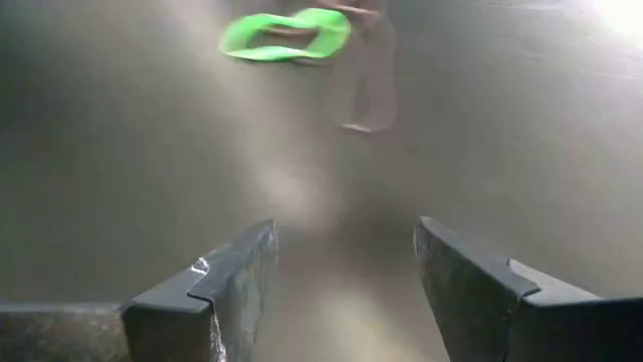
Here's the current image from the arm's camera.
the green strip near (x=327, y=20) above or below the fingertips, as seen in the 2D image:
above
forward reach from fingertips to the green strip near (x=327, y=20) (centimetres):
14.6
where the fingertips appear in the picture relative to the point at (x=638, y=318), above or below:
above
